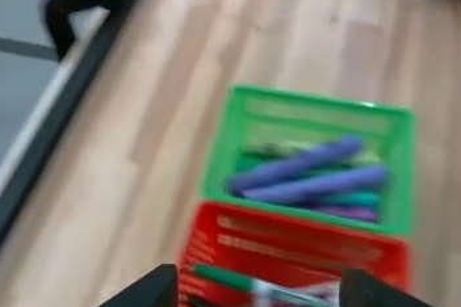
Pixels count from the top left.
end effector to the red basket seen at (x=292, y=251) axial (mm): 202
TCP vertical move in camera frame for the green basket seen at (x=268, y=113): up
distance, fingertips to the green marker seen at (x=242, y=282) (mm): 192
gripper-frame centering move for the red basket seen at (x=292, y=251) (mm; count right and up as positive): [38, -83]
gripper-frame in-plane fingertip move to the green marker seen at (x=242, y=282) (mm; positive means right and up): [-1, -91]
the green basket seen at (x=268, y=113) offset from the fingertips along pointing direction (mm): 281
